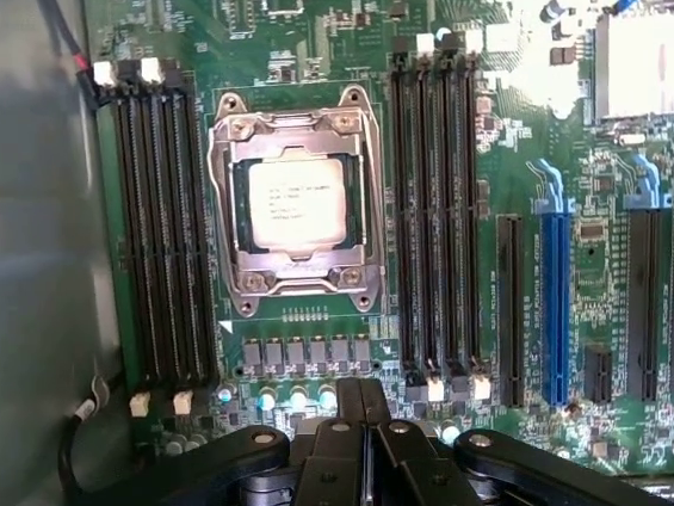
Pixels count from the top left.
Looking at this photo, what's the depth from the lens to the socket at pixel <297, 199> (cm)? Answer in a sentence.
The camera is separated from the socket at pixel <297, 199> by 21.1 centimeters.
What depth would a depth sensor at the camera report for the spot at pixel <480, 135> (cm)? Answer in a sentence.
The distance from the camera to the spot at pixel <480, 135> is 21.6 centimeters.
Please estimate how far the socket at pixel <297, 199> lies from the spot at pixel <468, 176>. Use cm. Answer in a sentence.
A straight line from the socket at pixel <297, 199> to the spot at pixel <468, 176> would be 7.8 centimeters long.
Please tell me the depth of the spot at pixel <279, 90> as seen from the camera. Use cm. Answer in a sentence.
Measured from the camera, the spot at pixel <279, 90> is 21.3 centimeters away.
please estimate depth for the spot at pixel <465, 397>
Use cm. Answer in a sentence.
The spot at pixel <465, 397> lies at roughly 21.9 centimeters from the camera.
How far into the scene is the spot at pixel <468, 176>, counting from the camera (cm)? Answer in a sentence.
Seen from the camera, the spot at pixel <468, 176> lies at a depth of 21.4 centimeters.
